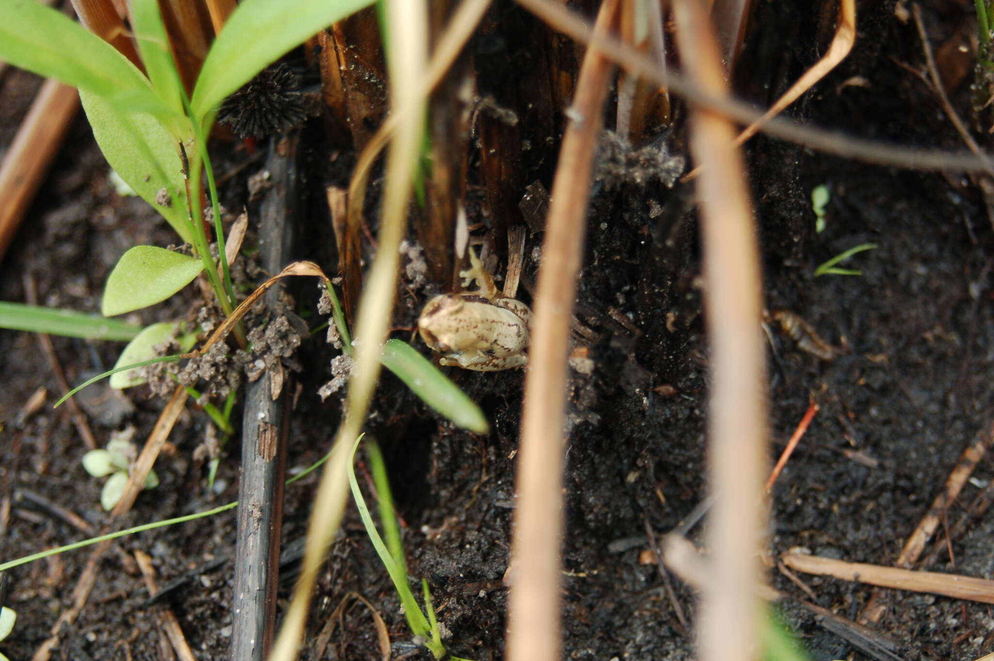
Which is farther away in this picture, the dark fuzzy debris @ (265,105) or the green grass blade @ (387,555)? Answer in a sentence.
The dark fuzzy debris is the farther one.
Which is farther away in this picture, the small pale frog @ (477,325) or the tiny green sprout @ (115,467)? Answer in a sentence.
The tiny green sprout is the farther one.
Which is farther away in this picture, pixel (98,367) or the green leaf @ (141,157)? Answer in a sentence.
Pixel (98,367) is the farther one.
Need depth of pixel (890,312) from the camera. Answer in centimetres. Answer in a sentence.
The camera is 21 cm from pixel (890,312).
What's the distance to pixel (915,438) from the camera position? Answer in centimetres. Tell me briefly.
About 20 cm.
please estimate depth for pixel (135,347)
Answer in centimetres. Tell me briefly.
19 cm, roughly.
